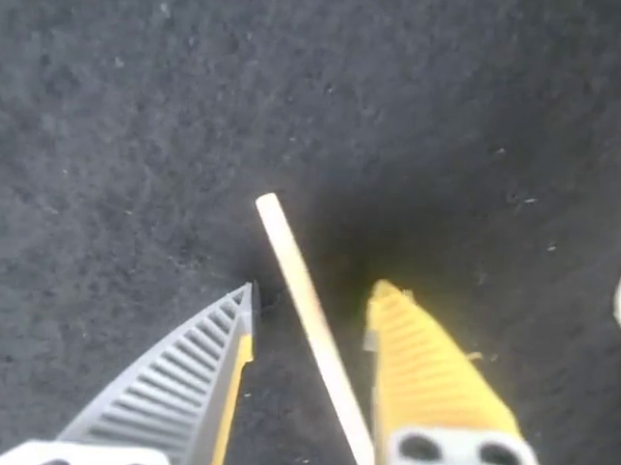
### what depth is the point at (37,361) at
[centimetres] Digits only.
14.4

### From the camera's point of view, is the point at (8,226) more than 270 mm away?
No.

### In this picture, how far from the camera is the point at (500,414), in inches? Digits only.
3.3

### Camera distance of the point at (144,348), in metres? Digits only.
0.143

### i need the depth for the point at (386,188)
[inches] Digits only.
4.9

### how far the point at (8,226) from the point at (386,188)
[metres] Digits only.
0.102

